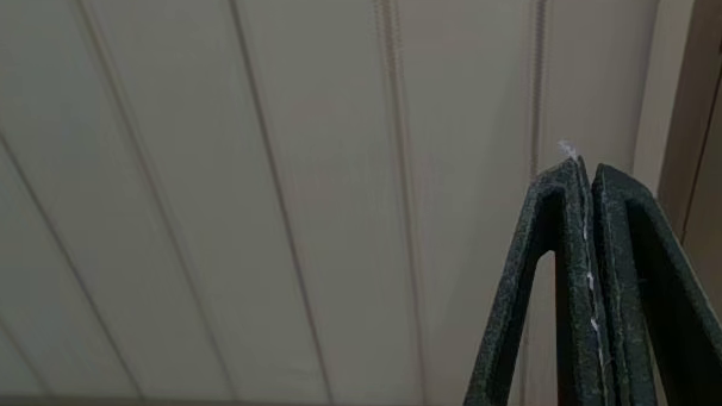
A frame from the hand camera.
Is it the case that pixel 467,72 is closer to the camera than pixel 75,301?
yes

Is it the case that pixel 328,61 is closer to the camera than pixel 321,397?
yes

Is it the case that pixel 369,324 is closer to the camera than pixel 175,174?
no

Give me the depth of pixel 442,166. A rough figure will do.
The camera is separated from pixel 442,166 by 70 cm.

